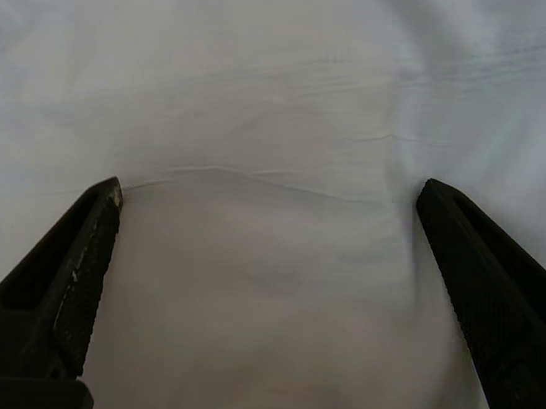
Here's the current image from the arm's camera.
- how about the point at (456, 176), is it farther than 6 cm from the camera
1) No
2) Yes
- 2
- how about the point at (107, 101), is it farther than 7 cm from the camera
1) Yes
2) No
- 1
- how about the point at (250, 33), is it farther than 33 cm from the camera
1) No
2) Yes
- 1
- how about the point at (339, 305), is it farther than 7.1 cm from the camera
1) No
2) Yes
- 2
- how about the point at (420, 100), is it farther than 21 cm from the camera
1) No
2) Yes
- 1
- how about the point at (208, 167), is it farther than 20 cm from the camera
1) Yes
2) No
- 2
